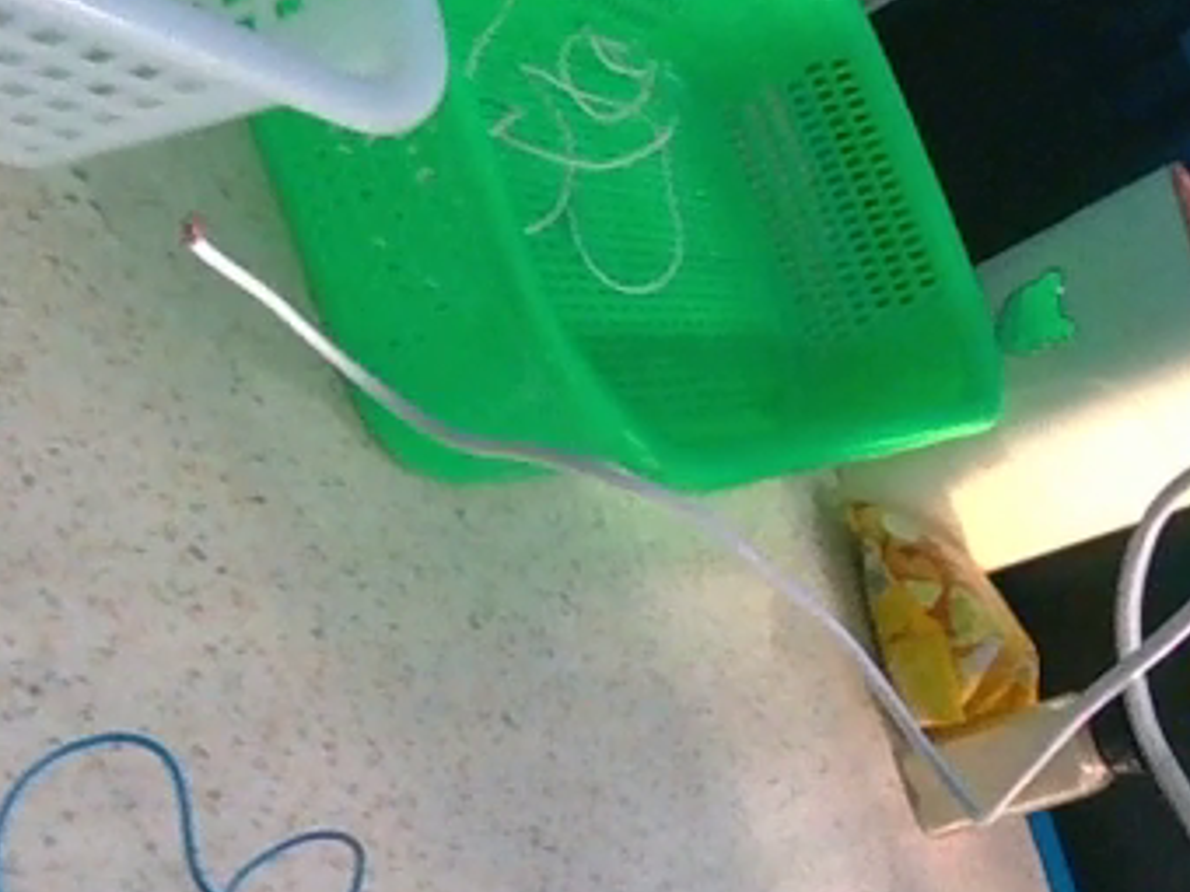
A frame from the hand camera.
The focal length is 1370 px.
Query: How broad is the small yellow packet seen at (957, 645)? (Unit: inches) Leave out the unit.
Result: 2.5
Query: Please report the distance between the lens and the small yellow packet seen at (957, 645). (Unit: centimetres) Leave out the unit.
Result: 61.3
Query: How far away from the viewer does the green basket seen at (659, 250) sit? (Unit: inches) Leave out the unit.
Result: 23.6
